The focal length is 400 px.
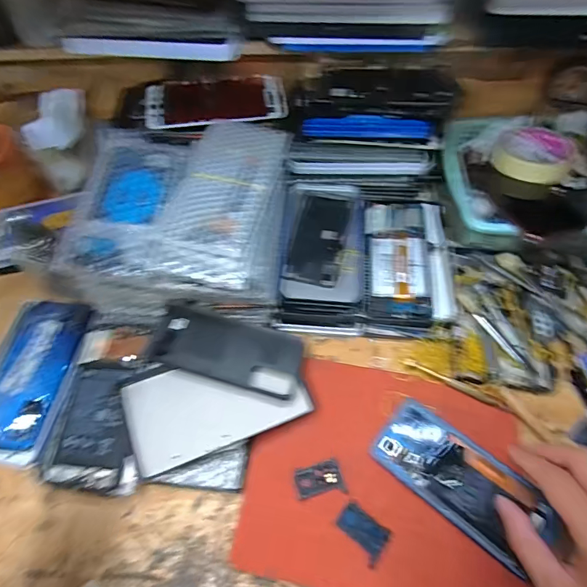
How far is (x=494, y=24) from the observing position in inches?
14.73

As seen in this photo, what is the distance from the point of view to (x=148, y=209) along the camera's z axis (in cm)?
39.2

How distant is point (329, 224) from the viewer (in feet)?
1.618

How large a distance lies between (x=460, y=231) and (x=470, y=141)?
129 mm

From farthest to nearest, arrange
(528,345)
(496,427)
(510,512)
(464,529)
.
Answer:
(528,345) > (496,427) > (464,529) > (510,512)

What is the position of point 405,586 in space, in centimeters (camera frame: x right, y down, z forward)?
(9.2, 24.0, 33.4)

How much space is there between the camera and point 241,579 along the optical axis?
0.344m

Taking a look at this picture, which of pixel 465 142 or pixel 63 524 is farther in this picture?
pixel 465 142

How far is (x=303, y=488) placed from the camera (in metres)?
0.372

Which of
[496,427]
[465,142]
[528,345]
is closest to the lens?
[496,427]

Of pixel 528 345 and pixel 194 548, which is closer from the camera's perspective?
pixel 194 548

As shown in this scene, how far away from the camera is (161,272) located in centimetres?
35.8

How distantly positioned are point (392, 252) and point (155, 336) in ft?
0.922

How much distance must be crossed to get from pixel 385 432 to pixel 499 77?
419mm

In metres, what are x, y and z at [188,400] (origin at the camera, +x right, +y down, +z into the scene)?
(-0.103, 0.104, 0.393)

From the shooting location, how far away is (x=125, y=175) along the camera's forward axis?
0.408m

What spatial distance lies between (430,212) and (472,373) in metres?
0.197

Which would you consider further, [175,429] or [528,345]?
[528,345]

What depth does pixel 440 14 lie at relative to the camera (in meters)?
0.353

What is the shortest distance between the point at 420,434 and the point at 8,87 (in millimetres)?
629

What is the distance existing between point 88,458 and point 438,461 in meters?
0.325

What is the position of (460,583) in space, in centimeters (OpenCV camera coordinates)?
(13.6, 23.7, 33.3)

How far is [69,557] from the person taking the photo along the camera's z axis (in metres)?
0.350
